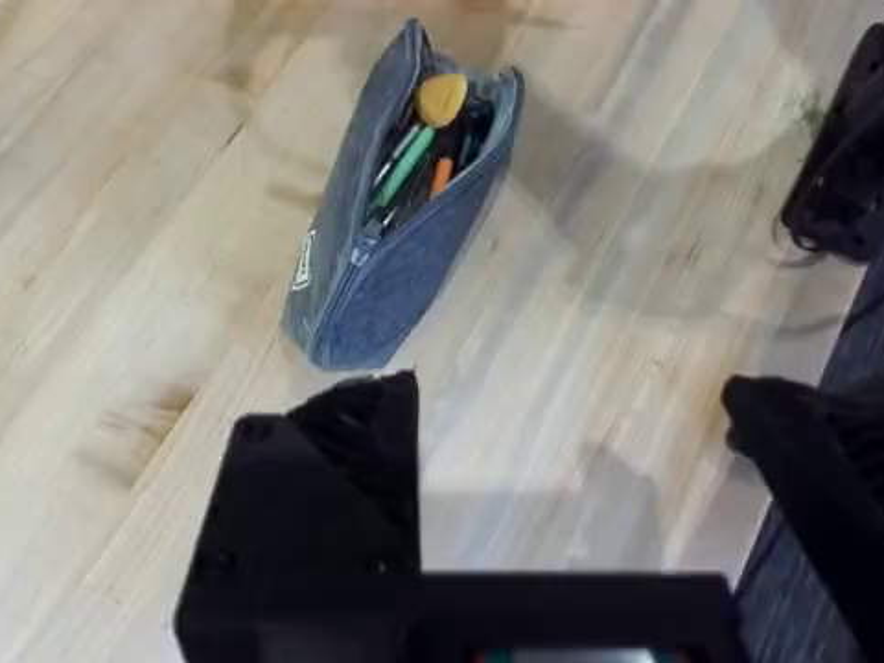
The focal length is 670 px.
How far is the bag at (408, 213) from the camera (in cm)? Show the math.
Actual size ≈ 9.1 cm
Edges: (330, 175), (462, 240)
Size in pixels = √((462 − 330)² + (240 − 175)²) = 147 px
Depth = focal length × actual size / size in pixels = 670 × 9.1 / 147 = 41.5 cm
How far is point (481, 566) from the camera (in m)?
0.417
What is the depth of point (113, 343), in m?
0.452
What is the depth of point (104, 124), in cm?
50.0
